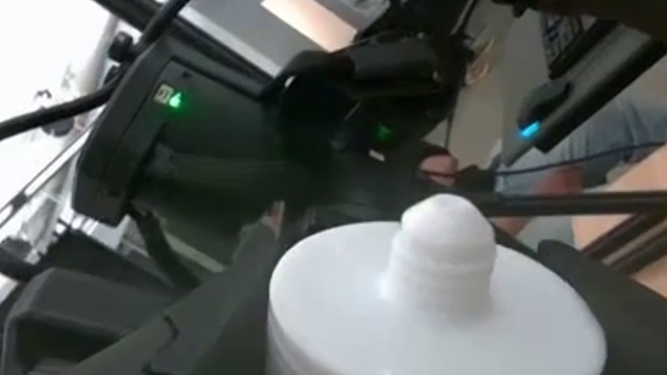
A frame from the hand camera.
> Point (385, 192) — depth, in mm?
212 mm from the camera.
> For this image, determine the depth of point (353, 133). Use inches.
Somewhere near 9.0 in.
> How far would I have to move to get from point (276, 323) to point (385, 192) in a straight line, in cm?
It's about 13.9 cm.
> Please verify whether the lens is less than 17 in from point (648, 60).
no
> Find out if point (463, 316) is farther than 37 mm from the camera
yes
